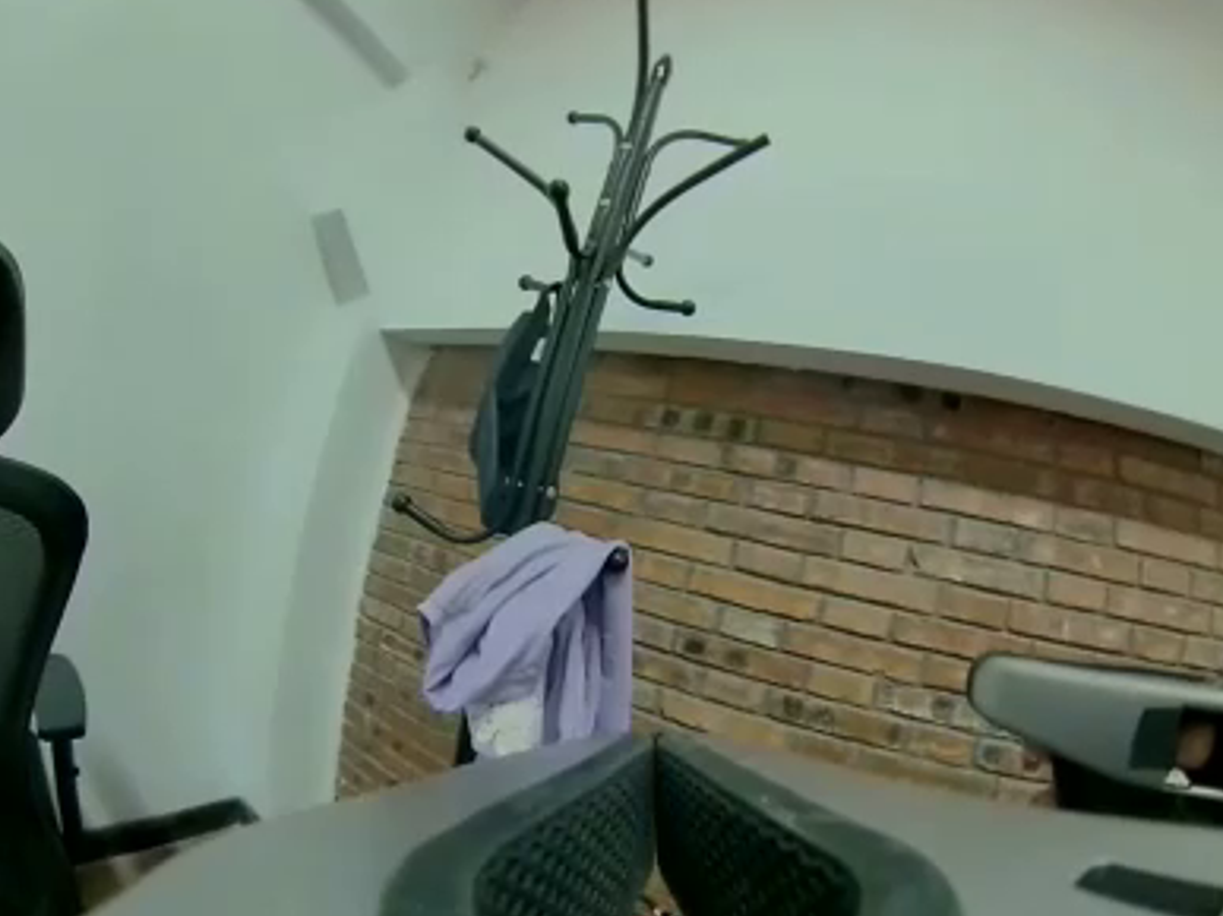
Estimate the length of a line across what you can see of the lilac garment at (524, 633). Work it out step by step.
Real size ≈ 18.4 cm
Edges: (425, 633), (630, 633)
Size in the image = 630 − 425 = 205 px
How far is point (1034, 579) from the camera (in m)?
0.645
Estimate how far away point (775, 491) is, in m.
0.826
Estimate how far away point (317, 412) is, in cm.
101.5
